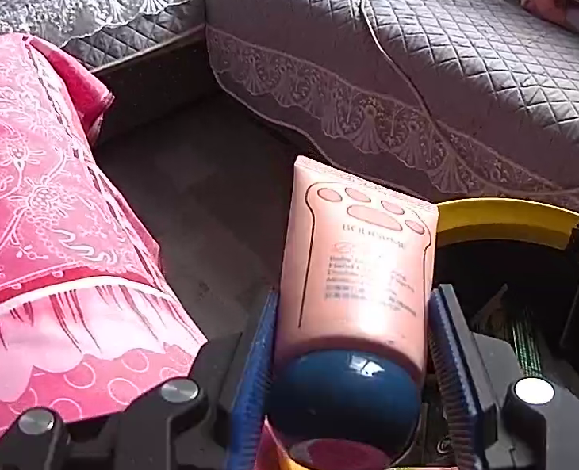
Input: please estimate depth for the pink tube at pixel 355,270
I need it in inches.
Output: 4.6
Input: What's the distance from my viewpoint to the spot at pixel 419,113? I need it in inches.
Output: 28.1
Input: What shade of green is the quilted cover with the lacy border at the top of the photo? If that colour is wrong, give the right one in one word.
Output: Grey
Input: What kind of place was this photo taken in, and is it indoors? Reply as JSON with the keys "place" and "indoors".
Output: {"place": "a room in a home", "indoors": true}
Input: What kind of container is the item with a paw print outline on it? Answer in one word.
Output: Tube
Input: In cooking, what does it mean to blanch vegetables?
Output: Boil briefly, then cool in ice water
